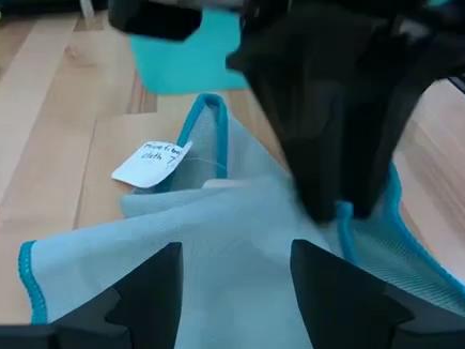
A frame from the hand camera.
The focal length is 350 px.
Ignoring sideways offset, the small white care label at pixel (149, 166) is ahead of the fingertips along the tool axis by 3.9 inches.
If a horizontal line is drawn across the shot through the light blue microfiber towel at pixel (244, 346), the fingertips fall above it.
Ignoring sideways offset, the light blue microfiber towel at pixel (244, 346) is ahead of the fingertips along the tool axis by 0.3 inches.
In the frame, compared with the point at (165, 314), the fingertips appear higher.
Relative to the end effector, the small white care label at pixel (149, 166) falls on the left.
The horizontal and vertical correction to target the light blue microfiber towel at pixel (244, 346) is 0.2 inches right and 1.7 inches down.
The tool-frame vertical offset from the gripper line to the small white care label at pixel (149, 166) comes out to 0.1 inches up.
